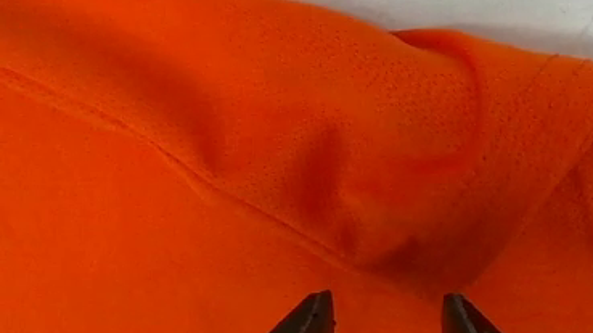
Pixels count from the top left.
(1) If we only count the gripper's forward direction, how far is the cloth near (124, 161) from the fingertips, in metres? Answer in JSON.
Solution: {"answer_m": 0.043}
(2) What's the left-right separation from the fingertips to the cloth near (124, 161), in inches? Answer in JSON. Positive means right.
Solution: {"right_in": -2.8}
